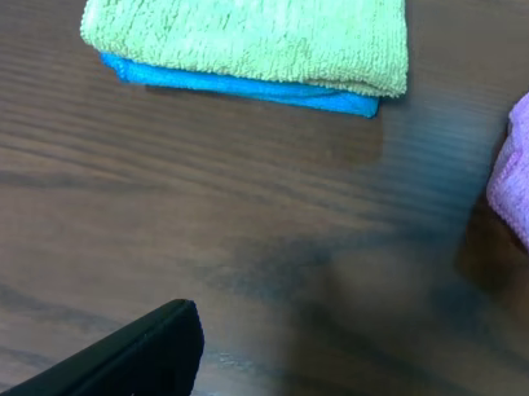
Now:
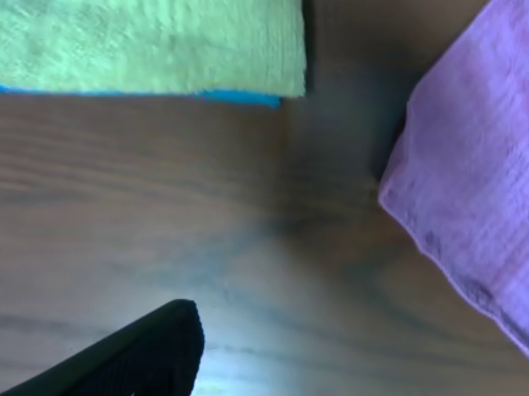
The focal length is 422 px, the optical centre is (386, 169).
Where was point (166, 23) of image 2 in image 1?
[280, 21]
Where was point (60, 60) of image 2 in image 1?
[185, 36]
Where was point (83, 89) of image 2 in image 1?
[199, 66]
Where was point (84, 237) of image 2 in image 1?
[164, 229]
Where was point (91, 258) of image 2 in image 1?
[166, 251]
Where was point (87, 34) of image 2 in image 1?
[212, 19]
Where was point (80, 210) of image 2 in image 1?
[166, 201]
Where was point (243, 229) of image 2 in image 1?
[330, 236]
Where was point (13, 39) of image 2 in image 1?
[151, 13]
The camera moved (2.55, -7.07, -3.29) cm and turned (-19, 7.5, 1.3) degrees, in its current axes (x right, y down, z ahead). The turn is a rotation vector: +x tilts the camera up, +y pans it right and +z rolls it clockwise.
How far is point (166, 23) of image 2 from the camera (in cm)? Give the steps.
Same point in image 1: (280, 21)
Lens distortion: small
Without the rotation = (280, 21) rotated by (19, -7.5, -1.3) degrees = (183, -174)
Parallax in y = -174 − 23 = -197 px
Pixels from centre = -174 − 169 = -343 px
Depth = (focal length × move down − pixels from centre × move ahead) ÷ parallax = (422 × (-7.07) − (-343) × (-3.29)) ÷ (-197) = (-2983.54 − 1128.47) ÷ (-197) = -4112.01 ÷ (-197) = 20.9 cm
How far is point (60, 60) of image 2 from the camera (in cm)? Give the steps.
Same point in image 1: (185, 36)
Lens distortion: small
Without the rotation = (185, 36) rotated by (19, -7.5, -1.3) degrees = (57, -158)
Parallax in y = -158 − 60 = -218 px
Pixels from centre = -158 − 169 = -327 px
Depth = (focal length × move down − pixels from centre × move ahead) ÷ parallax = (422 × (-7.07) − (-327) × (-3.29)) ÷ (-218) = (-2983.54 − 1075.83) ÷ (-218) = -4059.37 ÷ (-218) = 18.6 cm
